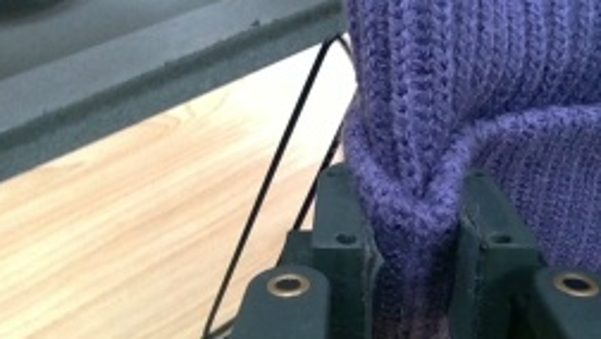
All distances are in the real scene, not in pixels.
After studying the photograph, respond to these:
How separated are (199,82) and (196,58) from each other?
108mm

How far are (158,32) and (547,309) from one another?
160.7 cm

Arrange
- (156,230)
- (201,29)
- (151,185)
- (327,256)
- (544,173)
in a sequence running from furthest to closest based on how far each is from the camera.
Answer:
1. (201,29)
2. (151,185)
3. (156,230)
4. (544,173)
5. (327,256)

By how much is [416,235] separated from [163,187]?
0.336 meters

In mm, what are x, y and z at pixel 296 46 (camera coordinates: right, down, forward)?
(-7, -356, 1513)

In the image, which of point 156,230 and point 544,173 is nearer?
point 544,173

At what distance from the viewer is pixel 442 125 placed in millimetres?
84

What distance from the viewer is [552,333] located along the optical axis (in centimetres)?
6.1

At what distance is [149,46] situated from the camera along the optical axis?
4.936ft

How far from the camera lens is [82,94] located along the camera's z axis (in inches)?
54.20

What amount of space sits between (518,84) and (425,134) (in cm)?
2.3

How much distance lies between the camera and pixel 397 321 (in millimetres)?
92

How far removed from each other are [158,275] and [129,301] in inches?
0.93

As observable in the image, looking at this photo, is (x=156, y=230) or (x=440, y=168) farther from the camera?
(x=156, y=230)

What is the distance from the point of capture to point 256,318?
0.213 ft

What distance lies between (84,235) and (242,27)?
127.8cm

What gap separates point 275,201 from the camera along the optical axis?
1.264ft

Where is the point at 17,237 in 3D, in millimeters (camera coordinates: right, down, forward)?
(-194, 47, 374)

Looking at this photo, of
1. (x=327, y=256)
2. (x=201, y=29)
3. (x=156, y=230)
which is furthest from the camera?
(x=201, y=29)

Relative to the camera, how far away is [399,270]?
0.088 meters

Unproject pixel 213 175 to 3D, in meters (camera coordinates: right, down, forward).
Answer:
(-0.065, 0.005, 0.405)

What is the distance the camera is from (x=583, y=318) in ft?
0.198
